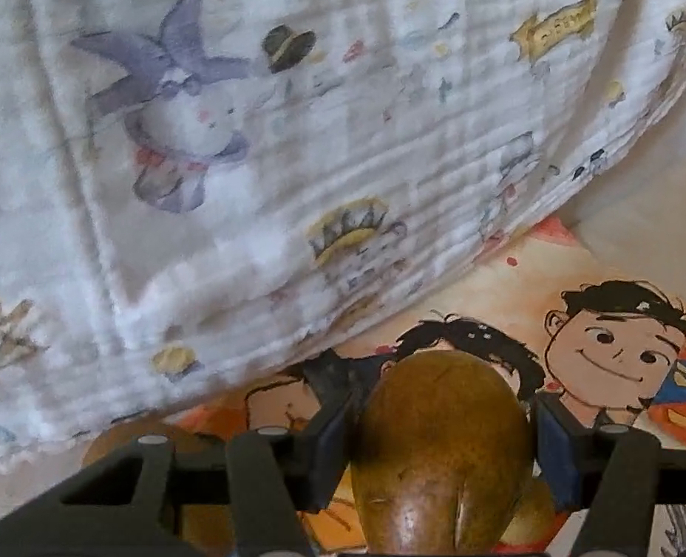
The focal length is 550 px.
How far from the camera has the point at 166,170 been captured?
0.155 metres

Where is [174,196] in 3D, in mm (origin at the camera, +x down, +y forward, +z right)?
(-24, 160, -51)

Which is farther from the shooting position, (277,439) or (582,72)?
(582,72)

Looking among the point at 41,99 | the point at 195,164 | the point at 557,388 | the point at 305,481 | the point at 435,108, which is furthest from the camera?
the point at 557,388

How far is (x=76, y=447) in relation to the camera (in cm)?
18.2

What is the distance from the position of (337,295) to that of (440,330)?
92mm

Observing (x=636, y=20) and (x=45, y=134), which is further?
(x=636, y=20)

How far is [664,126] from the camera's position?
442 mm

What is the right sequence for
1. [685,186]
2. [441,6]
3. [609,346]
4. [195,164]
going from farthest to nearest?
[685,186], [609,346], [441,6], [195,164]

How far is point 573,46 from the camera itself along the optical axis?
0.786ft

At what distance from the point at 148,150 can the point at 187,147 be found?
1.2 cm

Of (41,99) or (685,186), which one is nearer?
(41,99)

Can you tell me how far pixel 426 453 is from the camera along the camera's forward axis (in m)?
0.125

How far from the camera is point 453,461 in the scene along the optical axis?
0.402 feet

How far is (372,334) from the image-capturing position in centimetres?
28.2

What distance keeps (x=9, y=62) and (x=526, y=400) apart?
0.250 meters

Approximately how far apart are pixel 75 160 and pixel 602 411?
244mm

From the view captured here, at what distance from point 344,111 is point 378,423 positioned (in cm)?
10.4

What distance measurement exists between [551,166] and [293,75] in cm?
19.4

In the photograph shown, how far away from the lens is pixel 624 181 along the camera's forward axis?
16.62 inches

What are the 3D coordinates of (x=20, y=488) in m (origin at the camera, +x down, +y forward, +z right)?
(0.084, 0.186, -0.137)

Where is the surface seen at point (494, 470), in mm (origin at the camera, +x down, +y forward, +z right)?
(47, 124, 35)

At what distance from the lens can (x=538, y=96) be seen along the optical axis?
0.787 feet
